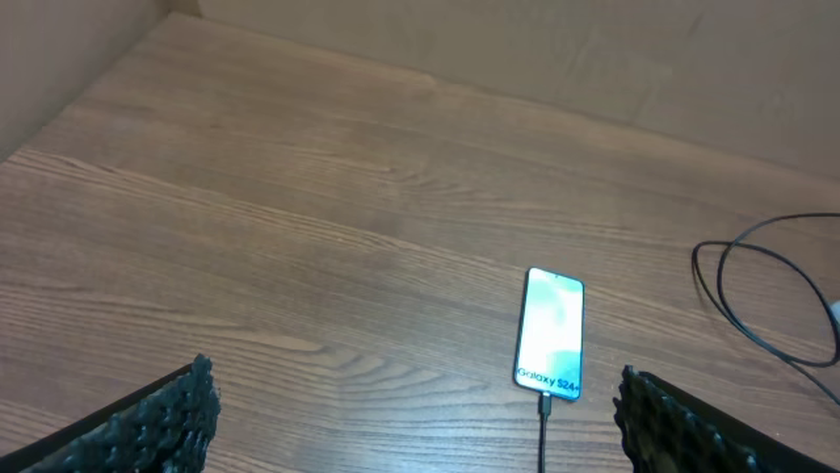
Q: How far is the phone in front of your fingers, counting only the direction they point?
[A] 67.2 cm
[B] 46.2 cm
[C] 31.7 cm
A: [C] 31.7 cm
Q: Determine the left-right offset of the phone from the fingertips.
[A] right: 14.9 cm
[B] left: 14.9 cm
A: [A] right: 14.9 cm
